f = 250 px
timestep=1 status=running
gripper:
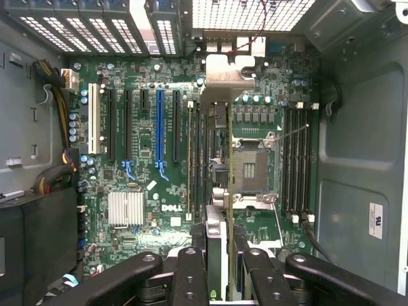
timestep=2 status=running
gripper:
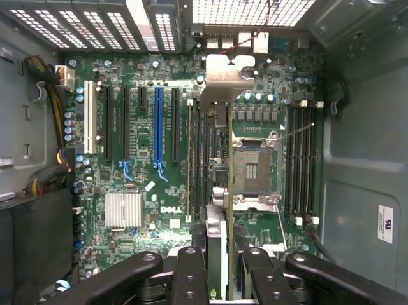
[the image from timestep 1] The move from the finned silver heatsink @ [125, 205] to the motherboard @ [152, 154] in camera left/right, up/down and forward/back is 0.033 m right, 0.065 m up and 0.005 m forward.
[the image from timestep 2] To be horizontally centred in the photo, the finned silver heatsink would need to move right.
